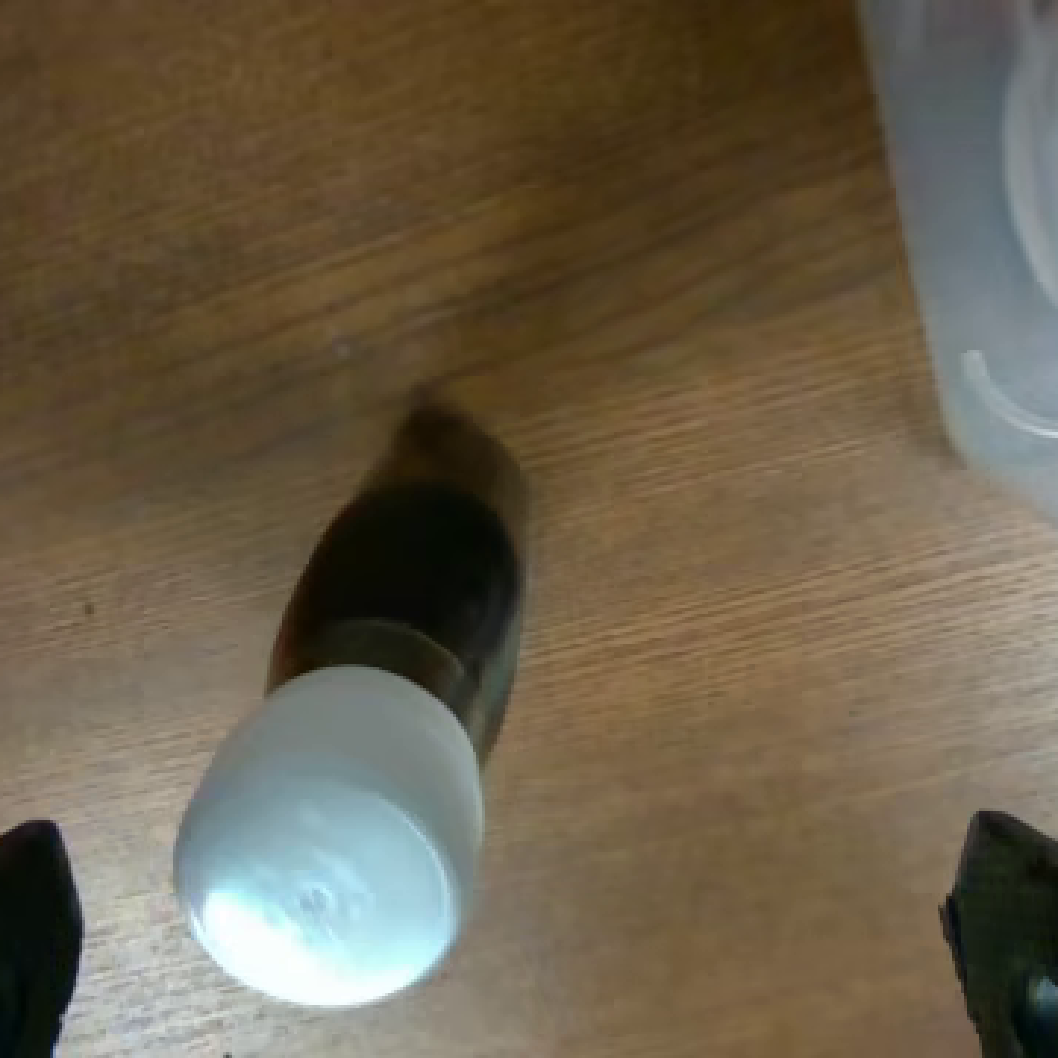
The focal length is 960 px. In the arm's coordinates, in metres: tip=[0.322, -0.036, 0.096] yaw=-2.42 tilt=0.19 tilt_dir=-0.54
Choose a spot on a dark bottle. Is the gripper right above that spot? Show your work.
Dark bottle: pixel (327, 847)
Where the gripper would land: (551, 553)
Error right in the image ≈ -0.017 m
Error up in the image ≈ 0.005 m (as if seen from straight overhead; perspective puts the point's pixel below the landing spot)
Image right, in the arm's axes = (cos(yaw), sin(yaw)) = (cos(-2.42), sin(-2.42)) = (-0.751, -0.661)
Image up, in the arm's axes = (-sin(yaw), cos(yaw)) = (0.661, -0.751)
Move = error right × image right + error up × image up = -0.017 × (-0.751, -0.661) + 0.005 × (0.661, -0.751) = (0.016, 0.007) m
New position = tip + move = (0.322, -0.036) + (0.016, 0.007) = (0.338, -0.029) m
Distance to move = √(0.016² + 0.007²) = 0.017 m
Lined up (within 0.02 m)? 0.017 < 0.02, so yes
